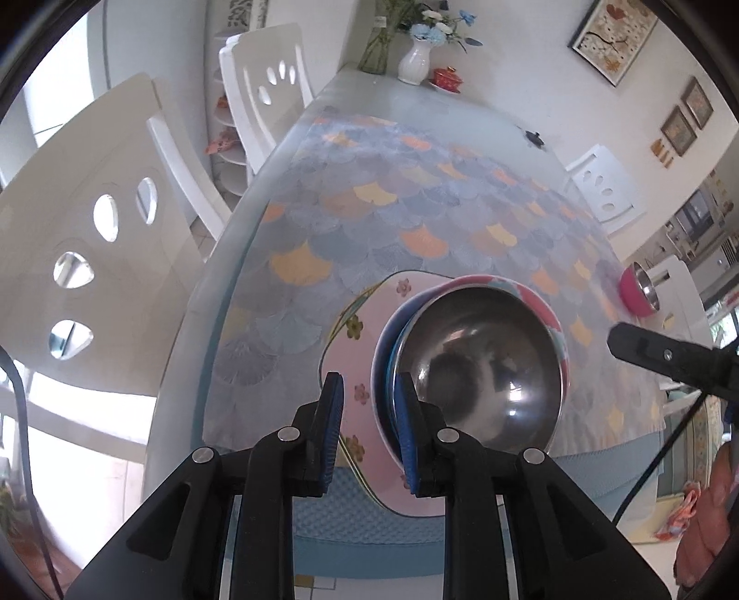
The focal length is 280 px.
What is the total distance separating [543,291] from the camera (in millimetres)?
332

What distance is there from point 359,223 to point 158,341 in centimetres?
27.6

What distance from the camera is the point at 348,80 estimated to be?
1.881 ft

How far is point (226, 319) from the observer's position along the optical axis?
0.219 metres

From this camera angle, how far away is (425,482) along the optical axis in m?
0.063

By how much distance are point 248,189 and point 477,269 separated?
0.292 meters

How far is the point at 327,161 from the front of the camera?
0.350 metres

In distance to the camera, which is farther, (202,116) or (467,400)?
(202,116)

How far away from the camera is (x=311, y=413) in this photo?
0.293 feet

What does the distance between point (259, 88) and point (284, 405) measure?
535 millimetres

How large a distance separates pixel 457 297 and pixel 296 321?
5.45 inches

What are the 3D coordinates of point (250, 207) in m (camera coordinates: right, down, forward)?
(-0.130, -0.113, 0.284)

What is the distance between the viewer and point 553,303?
328 millimetres

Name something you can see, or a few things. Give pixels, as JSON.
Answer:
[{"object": "plate", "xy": [356, 351]}]

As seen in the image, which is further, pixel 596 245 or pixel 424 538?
pixel 596 245

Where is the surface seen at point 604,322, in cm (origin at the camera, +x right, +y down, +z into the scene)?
(39.8, 2.5, 35.0)

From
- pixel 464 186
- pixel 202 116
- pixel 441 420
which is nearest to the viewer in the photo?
pixel 441 420

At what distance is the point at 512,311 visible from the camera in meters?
0.153
